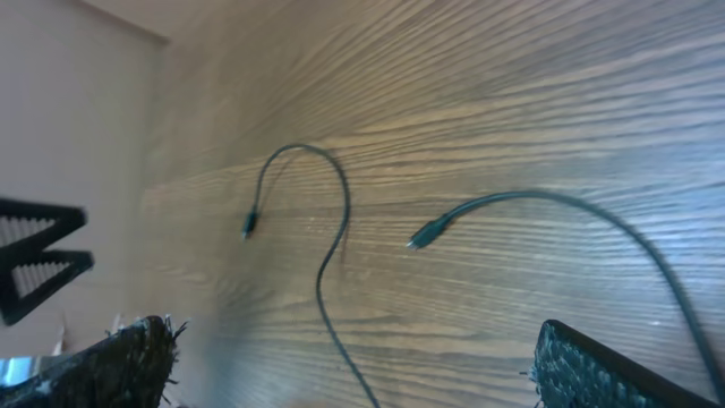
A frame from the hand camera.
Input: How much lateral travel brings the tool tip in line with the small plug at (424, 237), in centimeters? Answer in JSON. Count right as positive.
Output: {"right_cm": 4.7}
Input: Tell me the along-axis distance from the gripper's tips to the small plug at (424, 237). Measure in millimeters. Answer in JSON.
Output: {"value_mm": 166}
